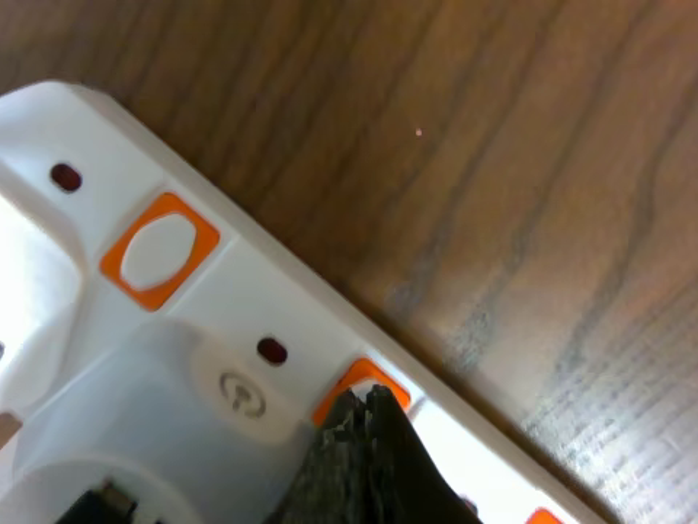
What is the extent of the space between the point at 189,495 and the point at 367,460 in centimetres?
2.6

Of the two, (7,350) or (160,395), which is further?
(7,350)

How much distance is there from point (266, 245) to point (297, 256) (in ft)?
0.038

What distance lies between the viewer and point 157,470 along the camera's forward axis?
0.064 meters

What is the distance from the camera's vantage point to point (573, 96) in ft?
0.346

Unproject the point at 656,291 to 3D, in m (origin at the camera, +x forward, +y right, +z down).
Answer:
(0.112, 0.073, 0.007)

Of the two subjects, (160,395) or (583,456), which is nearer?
(160,395)

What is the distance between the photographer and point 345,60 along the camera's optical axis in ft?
0.352

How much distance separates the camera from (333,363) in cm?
10.3

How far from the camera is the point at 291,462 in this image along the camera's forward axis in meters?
0.075

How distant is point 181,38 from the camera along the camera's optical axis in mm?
109

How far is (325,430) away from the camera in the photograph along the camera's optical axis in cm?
8.0

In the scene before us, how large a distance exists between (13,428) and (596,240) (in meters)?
0.167

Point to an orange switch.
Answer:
(386, 380)

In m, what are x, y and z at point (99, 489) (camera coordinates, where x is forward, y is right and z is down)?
(0.063, -0.034, 0.031)

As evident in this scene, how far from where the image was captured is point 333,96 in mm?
109

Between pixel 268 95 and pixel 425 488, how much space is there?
0.291 feet

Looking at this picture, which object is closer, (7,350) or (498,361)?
(7,350)
